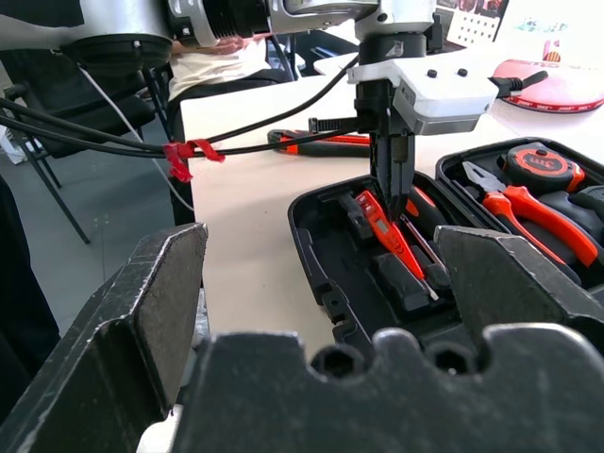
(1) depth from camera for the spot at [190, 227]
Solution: roughly 9.3 centimetres
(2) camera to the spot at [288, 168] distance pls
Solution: roughly 41.8 centimetres
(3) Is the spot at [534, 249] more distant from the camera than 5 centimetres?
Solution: yes
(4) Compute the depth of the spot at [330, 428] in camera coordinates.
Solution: roughly 4.0 centimetres
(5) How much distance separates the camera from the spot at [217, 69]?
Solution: roughly 115.9 centimetres
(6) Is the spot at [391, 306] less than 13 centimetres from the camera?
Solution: no
